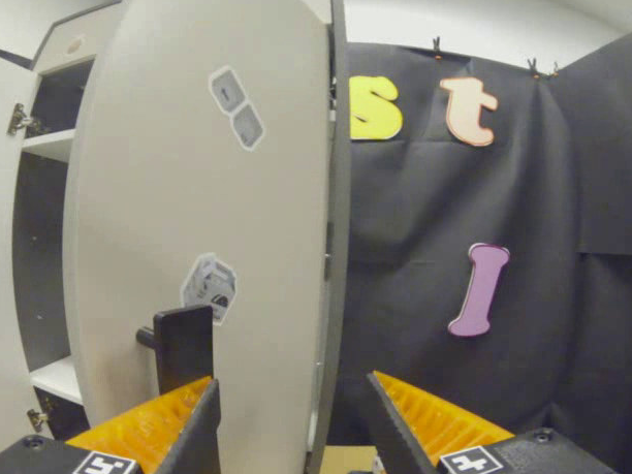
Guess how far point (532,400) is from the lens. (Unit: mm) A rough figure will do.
742
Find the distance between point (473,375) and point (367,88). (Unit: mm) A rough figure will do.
1010
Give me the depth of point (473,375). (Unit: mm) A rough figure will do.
797
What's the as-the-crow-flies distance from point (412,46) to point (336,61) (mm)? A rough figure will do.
791
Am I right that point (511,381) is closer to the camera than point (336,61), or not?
Nope.
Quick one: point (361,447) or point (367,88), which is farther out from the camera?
point (367,88)
